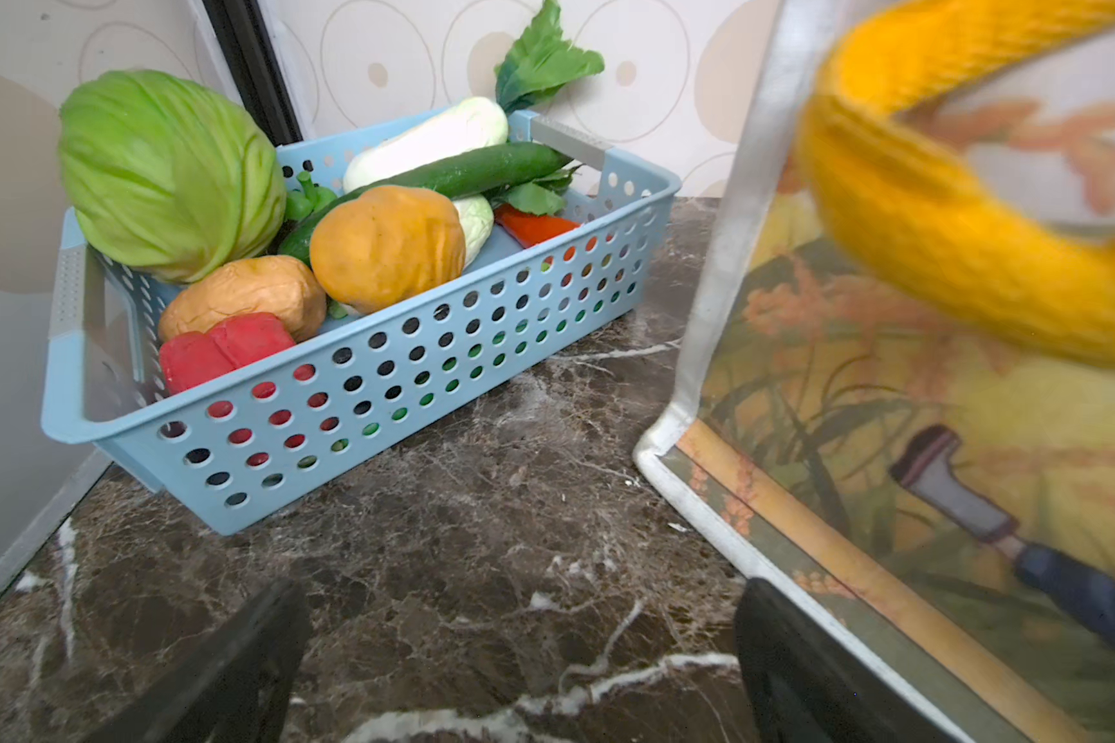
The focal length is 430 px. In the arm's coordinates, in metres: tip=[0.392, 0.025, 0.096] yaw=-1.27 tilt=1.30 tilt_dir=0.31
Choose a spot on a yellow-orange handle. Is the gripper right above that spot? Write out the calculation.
Yellow-orange handle: at (909, 210)
Where the gripper would land: (523, 707)
Error right in the image: about 0.054 m
Error up in the image: about 0.019 m
Image right, in the arm's axes = (cos(yaw), sin(yaw)) = (cos(-1.27), sin(-1.27)) = (0.296, -0.955)
Image up, in the arm's axes = (-sin(yaw), cos(yaw)) = (0.955, 0.296)
Move = error right * image right + error up * image up = 0.054 * (0.296, -0.955) + 0.019 * (0.955, 0.296) = (0.034, -0.046) m
New position = tip + move = (0.392, 0.025) + (0.034, -0.046) = (0.426, -0.021) m
Length of the move = sqrt(0.034^2 + (-0.046)^2) = 0.057 m
Lined up (within 0.02 m)? 0.057 >= 0.02, so no
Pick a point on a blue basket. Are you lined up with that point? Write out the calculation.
Blue basket: at (257, 435)
Where the gripper would land: (523, 707)
Error right in the image: about -0.102 m
Error up in the image: about 0.072 m
Image right, in the arm's axes = (cos(yaw), sin(yaw)) = (cos(-1.27), sin(-1.27)) = (0.296, -0.955)
Image up, in the arm's axes = (-sin(yaw), cos(yaw)) = (0.955, 0.296)
Move = error right * image right + error up * image up = -0.102 * (0.296, -0.955) + 0.072 * (0.955, 0.296) = (0.039, 0.119) m
New position = tip + move = (0.392, 0.025) + (0.039, 0.119) = (0.431, 0.144) m
Length of the move = sqrt(0.039^2 + 0.119^2) = 0.125 m
Lined up (within 0.02 m)? 0.125 >= 0.02, so no
